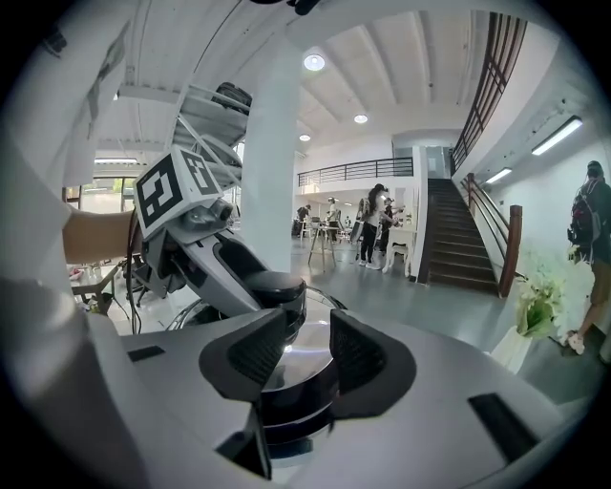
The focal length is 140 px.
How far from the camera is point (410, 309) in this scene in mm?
1294

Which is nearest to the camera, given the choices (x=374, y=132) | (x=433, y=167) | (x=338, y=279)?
(x=338, y=279)

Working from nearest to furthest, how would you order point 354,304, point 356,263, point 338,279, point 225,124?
point 225,124
point 354,304
point 338,279
point 356,263

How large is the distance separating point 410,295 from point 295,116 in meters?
2.235

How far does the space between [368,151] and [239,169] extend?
688.5 cm

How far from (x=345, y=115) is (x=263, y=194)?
293.48 inches

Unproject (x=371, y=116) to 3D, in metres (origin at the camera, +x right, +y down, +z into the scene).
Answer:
(3.003, -5.744, 5.195)

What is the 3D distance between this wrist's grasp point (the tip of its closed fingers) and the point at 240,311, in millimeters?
56

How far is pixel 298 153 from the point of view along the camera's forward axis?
7.353 m

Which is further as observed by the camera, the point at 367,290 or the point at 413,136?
the point at 413,136

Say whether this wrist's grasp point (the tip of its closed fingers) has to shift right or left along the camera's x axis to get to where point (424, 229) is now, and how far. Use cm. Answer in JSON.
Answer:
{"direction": "right", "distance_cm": 169.6}

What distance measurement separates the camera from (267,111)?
69.4 centimetres

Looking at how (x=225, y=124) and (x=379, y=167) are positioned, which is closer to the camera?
(x=225, y=124)

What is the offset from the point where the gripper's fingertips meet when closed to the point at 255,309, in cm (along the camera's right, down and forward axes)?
(-3.9, 1.0, 1.0)

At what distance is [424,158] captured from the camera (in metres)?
1.622

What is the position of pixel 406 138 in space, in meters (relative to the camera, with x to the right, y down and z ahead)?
(4.414, -4.523, 4.924)

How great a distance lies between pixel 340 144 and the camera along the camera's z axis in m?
6.400

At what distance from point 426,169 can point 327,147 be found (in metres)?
6.355

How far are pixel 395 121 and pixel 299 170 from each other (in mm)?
5473

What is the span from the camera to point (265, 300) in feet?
0.458

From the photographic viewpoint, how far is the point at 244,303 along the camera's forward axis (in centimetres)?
11.5

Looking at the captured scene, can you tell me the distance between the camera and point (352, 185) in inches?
247.91

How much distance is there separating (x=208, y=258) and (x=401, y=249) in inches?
115.55

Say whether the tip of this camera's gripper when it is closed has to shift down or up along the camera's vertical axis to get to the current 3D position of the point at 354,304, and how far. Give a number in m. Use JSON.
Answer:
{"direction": "down", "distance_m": 0.683}

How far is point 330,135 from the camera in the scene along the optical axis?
255.04 inches

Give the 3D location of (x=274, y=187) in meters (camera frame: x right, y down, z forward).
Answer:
(-0.192, -0.300, 0.804)

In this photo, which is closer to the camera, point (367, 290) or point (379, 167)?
point (367, 290)
